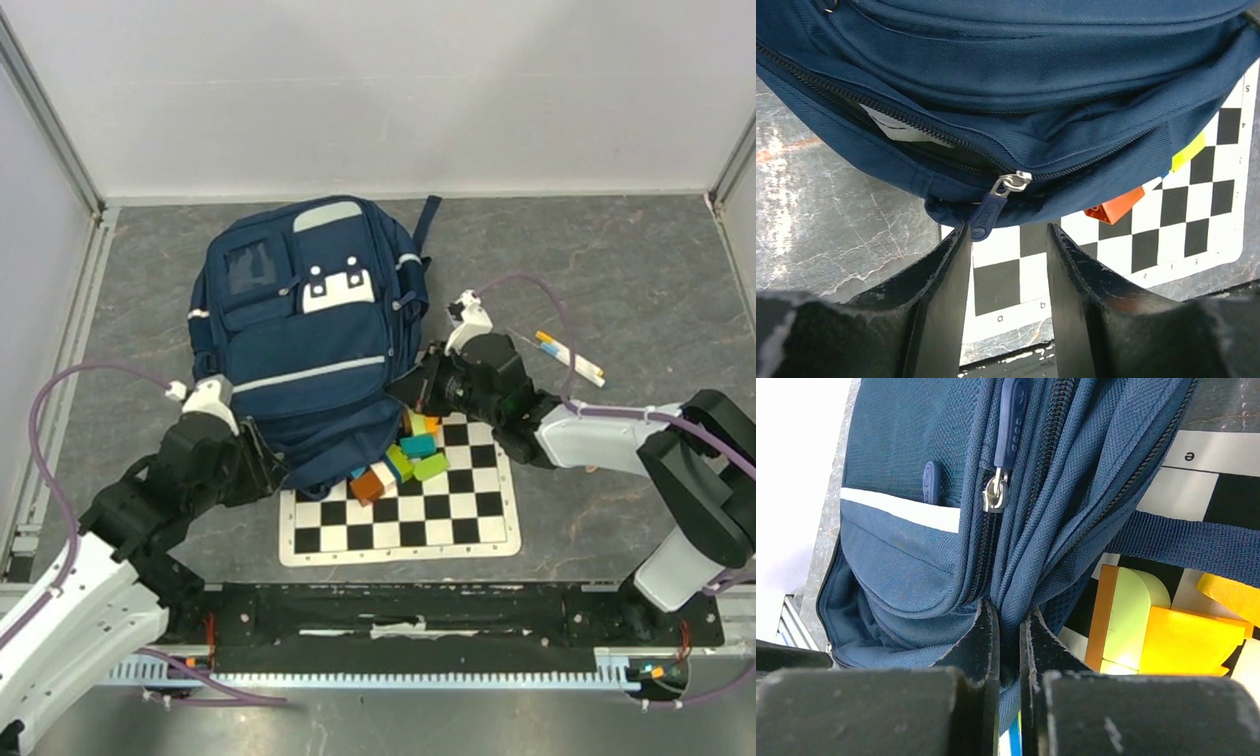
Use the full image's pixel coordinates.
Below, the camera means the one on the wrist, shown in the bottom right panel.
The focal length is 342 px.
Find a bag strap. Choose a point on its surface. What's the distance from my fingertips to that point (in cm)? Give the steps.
Where the fingertips would meet: pixel (1012, 606), depth ≈ 15.0 cm
Bag strap: pixel (1235, 555), depth ≈ 16.4 cm
Ahead = object depth − fingertip depth = 16.4 − 15.0 = 1.4 cm
Right of the fingertips ≈ 10.8 cm
Down from the fingertips ≈ -2.3 cm
Distance = √(ahead² + right² + down²) = √(1.4² + 10.8² + (-2.3)²) = 11.1 cm
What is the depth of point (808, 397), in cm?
54.5
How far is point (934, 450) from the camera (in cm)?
17.8
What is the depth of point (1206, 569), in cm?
17.1
